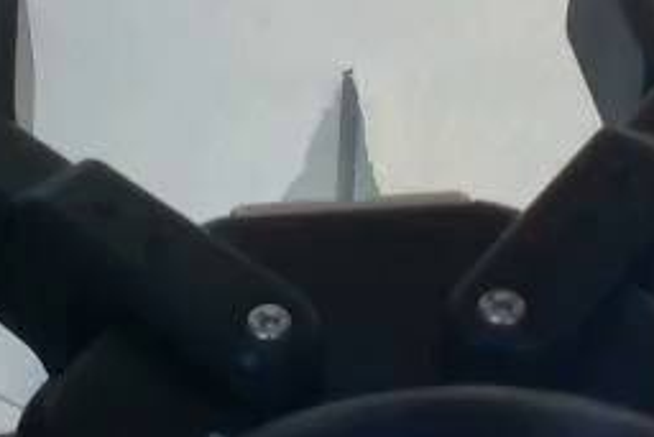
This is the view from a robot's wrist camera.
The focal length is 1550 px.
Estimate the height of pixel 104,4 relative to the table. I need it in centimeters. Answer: 0.0 centimeters
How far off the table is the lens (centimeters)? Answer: 53.0 centimeters
